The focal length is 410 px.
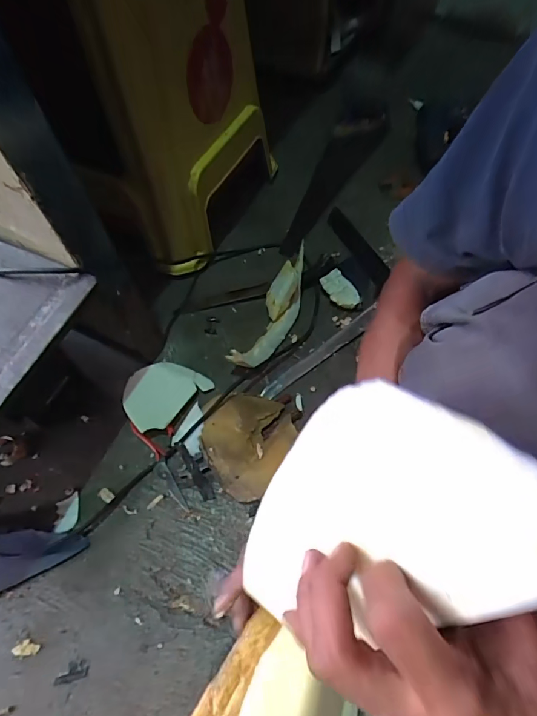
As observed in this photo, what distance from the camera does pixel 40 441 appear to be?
0.612 m

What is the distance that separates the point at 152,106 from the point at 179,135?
0.139m

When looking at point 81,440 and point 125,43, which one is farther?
point 81,440

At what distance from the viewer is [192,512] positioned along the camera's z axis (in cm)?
56.6

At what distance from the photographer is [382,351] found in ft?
1.383

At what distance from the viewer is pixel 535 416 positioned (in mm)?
183

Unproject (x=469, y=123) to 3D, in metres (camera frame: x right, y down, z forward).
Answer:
(0.130, -0.152, 0.266)

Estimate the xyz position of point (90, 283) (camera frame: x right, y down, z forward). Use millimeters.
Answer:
(-192, -81, 448)

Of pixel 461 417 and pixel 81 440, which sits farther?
pixel 81 440

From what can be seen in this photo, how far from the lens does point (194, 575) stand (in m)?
0.535

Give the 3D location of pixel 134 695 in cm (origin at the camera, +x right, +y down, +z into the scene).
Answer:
(-15.4, 38.6, 47.1)

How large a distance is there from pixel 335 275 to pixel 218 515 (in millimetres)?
444

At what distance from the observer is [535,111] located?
0.217 metres

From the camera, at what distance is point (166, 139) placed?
0.781 m

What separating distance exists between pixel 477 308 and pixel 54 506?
58.5 cm

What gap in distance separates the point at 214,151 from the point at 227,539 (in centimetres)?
58.9

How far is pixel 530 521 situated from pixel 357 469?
78mm

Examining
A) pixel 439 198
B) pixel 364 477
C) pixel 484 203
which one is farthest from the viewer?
pixel 439 198

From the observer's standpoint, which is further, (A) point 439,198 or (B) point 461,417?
(A) point 439,198

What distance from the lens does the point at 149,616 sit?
0.511 meters

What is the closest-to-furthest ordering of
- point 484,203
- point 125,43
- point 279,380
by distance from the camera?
point 484,203
point 125,43
point 279,380

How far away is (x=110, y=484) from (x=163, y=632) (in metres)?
0.199

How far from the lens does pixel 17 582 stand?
523 millimetres
